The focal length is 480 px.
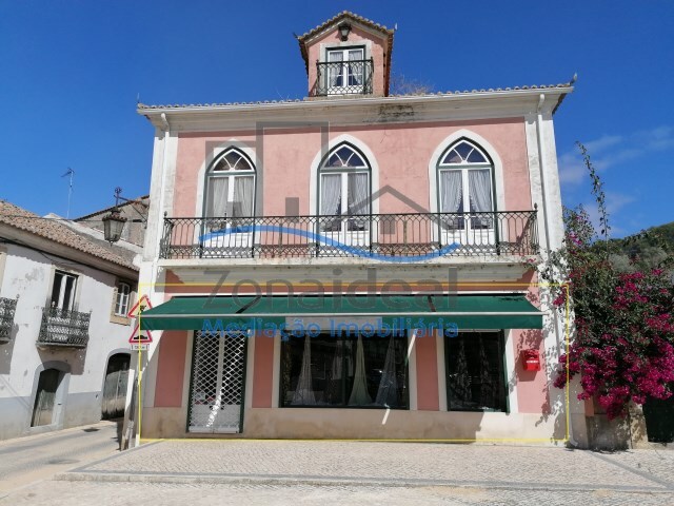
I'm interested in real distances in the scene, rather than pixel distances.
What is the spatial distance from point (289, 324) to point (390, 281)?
259cm

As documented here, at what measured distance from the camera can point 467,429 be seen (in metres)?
10.3

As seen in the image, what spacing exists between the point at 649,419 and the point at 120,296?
17960mm

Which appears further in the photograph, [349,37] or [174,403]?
[349,37]

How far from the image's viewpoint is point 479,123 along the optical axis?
11.8m

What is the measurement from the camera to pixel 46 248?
15336mm

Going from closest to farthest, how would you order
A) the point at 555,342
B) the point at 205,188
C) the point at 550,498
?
the point at 550,498, the point at 555,342, the point at 205,188

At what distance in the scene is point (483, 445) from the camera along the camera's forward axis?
10.0 metres

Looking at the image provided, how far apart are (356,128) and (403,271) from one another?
12.9 ft

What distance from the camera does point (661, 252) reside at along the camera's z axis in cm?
1153

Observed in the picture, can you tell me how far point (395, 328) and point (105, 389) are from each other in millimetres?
14158

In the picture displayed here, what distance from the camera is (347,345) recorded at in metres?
11.2

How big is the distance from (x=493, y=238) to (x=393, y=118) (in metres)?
3.90

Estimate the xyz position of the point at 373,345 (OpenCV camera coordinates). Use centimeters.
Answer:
(85, 216, 1116)

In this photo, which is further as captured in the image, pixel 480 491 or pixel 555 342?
pixel 555 342

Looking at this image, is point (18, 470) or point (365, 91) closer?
point (18, 470)

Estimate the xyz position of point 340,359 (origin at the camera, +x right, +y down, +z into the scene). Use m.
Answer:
(0.09, 2.51, 11.16)

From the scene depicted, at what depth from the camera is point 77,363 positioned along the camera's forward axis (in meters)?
16.8

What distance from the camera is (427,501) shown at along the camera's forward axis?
253 inches

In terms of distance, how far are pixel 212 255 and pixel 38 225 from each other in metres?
8.44

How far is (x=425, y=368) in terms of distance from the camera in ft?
35.0

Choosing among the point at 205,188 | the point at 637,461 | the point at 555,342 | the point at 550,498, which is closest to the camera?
the point at 550,498

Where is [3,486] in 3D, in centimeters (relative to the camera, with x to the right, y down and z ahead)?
(-591, 413, 843)
